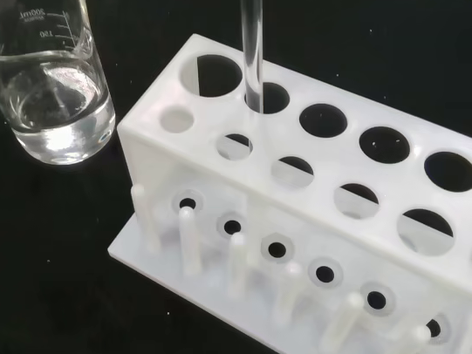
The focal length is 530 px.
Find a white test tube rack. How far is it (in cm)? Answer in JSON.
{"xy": [323, 214], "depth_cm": 21.5}
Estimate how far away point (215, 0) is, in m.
0.423
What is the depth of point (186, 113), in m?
0.251
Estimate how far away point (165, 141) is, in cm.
24.0
